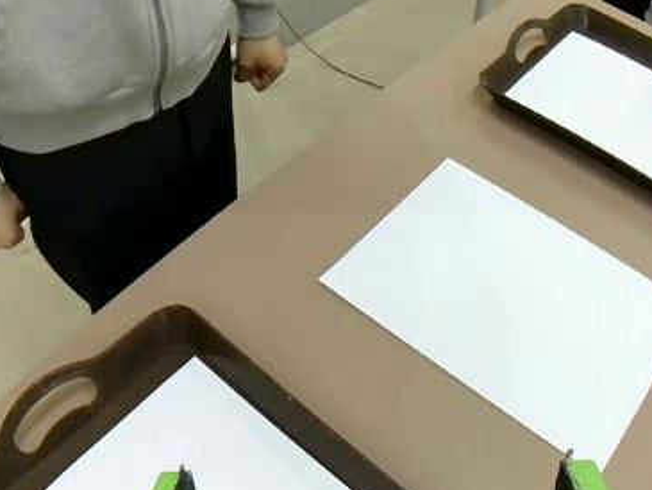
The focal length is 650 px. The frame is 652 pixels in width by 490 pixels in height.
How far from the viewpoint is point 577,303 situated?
566 mm

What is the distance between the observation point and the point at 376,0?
8.132 ft

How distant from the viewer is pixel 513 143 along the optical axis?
695 mm

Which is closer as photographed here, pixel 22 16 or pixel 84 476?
pixel 84 476

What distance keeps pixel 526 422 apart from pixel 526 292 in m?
0.131

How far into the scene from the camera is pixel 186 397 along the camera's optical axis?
0.506 m

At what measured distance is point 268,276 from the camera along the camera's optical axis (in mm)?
586

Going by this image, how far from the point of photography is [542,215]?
0.631 meters

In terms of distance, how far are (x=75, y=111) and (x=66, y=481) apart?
1.168ft

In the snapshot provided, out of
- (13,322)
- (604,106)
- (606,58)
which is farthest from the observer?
(13,322)

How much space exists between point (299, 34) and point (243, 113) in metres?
0.473

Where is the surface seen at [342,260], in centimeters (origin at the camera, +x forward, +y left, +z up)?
(59.7, -1.5, -1.4)

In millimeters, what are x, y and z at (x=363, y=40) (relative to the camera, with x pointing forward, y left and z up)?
(2291, -132, 751)

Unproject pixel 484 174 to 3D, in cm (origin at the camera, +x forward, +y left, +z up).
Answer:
(66.5, -16.7, 7.5)

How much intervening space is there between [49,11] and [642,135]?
2.150 feet

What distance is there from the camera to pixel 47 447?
1.555 feet

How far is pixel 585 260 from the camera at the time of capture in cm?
59.8

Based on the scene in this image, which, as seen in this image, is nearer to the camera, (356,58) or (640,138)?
(640,138)

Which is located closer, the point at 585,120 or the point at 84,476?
the point at 84,476

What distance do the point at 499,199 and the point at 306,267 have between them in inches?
8.37

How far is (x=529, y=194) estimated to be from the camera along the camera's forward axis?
649 millimetres

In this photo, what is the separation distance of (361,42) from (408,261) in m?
1.857

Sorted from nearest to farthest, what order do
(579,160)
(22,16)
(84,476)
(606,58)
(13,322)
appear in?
(84,476), (22,16), (579,160), (606,58), (13,322)
